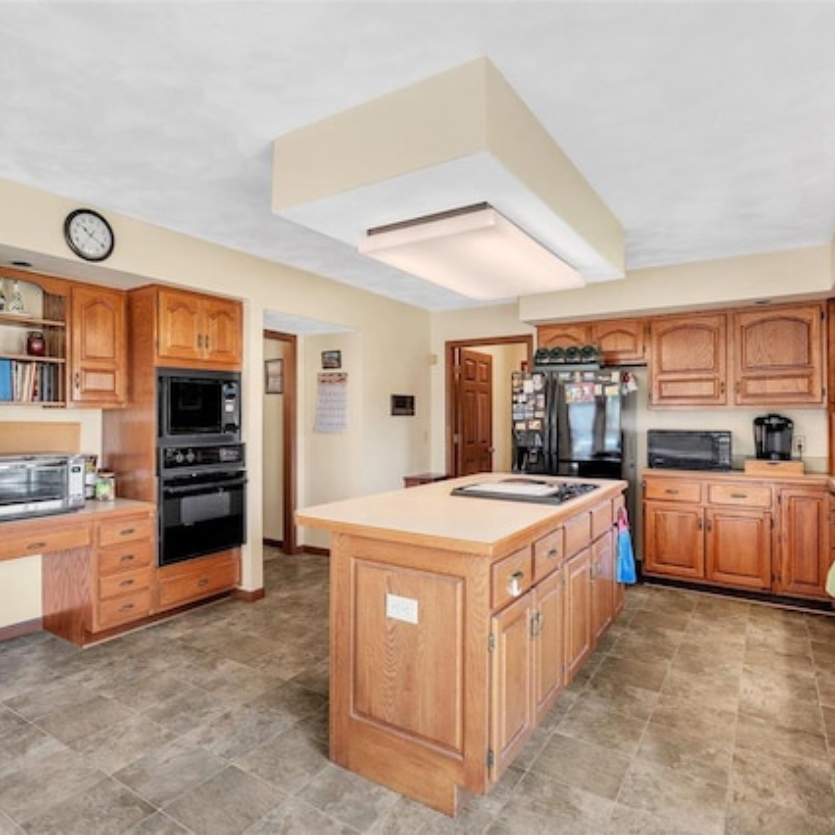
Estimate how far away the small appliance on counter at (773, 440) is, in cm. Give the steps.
Edge pixels: (773, 413), (773, 461)
True size: about 36.3 cm
Size in pixels = 461 - 413 = 48 px
Focal length: about 570 px
Depth = focal length * true size / size in pixels = 570 * 36.3 / 48 = 431.1 cm
